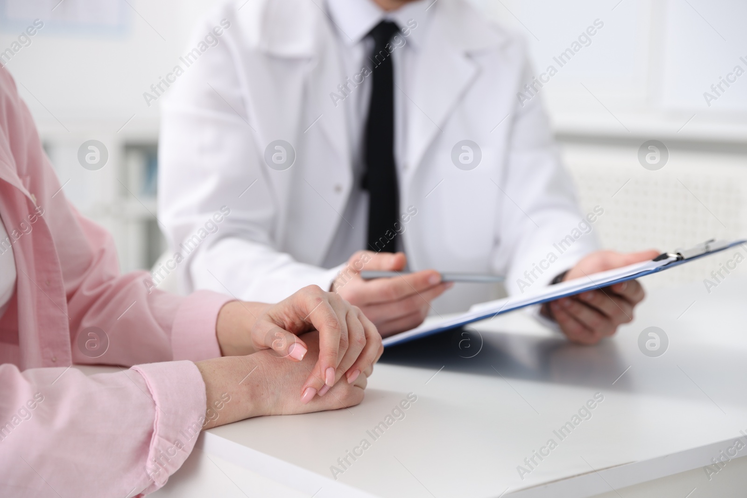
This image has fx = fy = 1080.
[request] Is the spot at x=493, y=65 at a shallower depth than the metal clipboard clip?
[reply] No
[request] Along the viewing direction, how far away is the white paper in centimeters?
[reply] 91
[request] Of the two, the spot at x=183, y=102 and the silver pen, which is closest to the camera?
[reply] silver pen
[request] What distance is the black necktie from the camera at in centimeters?
[reply] 145
[request] What's the distance between the white paper at x=533, y=297 and the metal clipboard clip at x=694, y=250 in centimeters?
[reply] 15
[request] depth from camera for the spot at x=697, y=159
Measure in centimeters.
[reply] 204
[request] Find the distance between the silver pen at x=443, y=277 and the black necktie at x=382, y=146. Measure in centimeters.
[reply] 46
